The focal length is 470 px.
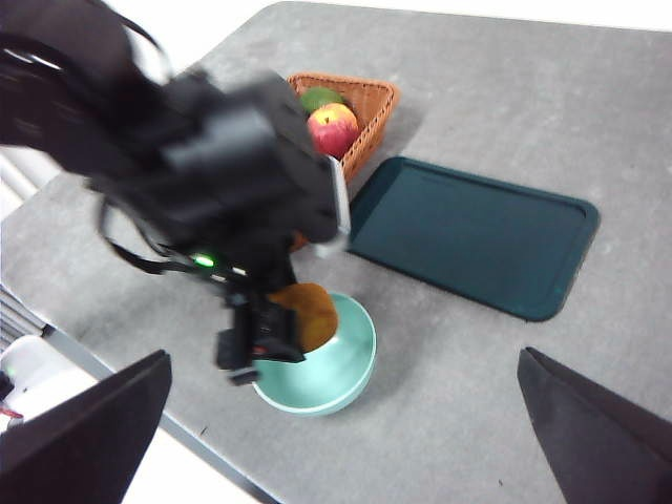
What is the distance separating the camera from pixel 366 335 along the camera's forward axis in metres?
0.446

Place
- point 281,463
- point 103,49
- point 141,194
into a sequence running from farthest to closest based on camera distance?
1. point 281,463
2. point 141,194
3. point 103,49

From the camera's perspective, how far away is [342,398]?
0.390 metres

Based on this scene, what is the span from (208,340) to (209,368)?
0.111 feet

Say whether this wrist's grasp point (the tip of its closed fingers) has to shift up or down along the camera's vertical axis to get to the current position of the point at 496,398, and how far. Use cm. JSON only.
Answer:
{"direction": "down", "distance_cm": 10.1}

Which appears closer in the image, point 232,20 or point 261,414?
point 261,414

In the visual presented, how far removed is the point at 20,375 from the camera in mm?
554

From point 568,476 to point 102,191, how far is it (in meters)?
0.252

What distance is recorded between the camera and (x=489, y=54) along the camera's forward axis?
73.5 cm

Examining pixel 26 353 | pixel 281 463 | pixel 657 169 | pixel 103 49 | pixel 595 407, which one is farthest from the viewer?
pixel 26 353

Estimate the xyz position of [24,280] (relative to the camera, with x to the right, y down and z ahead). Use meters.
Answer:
(-0.442, 0.042, 0.657)

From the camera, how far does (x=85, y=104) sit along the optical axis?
0.684 feet

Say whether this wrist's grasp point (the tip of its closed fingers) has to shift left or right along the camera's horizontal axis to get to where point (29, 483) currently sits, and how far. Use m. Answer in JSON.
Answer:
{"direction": "left", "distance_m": 0.051}

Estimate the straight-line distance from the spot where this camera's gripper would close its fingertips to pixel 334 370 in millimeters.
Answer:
345

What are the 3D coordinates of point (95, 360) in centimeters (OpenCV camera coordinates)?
(-28.7, 12.7, 54.7)

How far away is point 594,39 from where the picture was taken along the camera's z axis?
69.8 cm

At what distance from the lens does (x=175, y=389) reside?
1.633 ft

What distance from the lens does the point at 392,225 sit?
22.22 inches

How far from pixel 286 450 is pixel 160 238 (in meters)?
0.248

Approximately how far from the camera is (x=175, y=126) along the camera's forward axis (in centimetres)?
22.8

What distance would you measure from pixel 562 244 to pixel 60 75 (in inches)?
18.13

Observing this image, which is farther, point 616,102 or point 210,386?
point 616,102

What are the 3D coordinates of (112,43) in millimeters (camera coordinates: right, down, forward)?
(-103, -92, 212)

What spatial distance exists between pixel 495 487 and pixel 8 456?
15.01 inches

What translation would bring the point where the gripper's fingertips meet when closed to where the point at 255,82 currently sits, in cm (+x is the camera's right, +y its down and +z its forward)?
(-4.5, -11.3, 11.2)

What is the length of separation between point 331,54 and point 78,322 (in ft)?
1.951

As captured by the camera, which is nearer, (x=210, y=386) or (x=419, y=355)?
(x=419, y=355)
